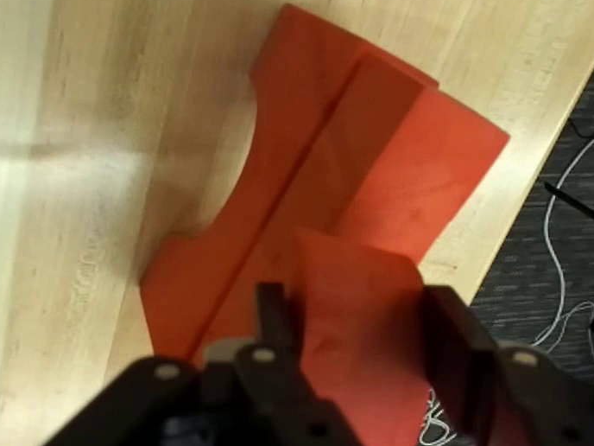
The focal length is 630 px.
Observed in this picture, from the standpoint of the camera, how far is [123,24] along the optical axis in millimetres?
250

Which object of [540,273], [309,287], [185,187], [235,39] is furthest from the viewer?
[540,273]

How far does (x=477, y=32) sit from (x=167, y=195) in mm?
161

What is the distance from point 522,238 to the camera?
74.48 inches

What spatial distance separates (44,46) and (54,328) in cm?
13.4

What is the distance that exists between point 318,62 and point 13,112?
125 mm

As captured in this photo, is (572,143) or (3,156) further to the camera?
(572,143)

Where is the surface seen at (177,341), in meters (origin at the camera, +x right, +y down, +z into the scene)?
(-0.048, 0.047, 0.246)

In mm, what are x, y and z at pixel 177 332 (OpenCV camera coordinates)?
(-48, 44, 249)

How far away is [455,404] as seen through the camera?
144 millimetres

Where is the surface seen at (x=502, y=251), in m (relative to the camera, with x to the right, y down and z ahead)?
(0.592, 0.084, 1.890)

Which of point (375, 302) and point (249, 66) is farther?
point (249, 66)

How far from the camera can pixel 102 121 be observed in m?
0.264

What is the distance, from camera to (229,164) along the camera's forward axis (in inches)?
11.53

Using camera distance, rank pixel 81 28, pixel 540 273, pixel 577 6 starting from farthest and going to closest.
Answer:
pixel 540 273 → pixel 577 6 → pixel 81 28

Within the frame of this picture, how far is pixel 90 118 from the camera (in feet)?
0.860

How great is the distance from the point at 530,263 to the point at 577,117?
454 millimetres

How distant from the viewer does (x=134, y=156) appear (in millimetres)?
276

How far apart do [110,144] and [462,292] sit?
0.221m

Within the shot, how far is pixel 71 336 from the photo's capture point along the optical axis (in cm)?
30.5

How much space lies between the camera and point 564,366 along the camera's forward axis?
223.0 centimetres

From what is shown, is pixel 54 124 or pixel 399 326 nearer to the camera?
pixel 399 326

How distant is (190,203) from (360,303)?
0.501 feet
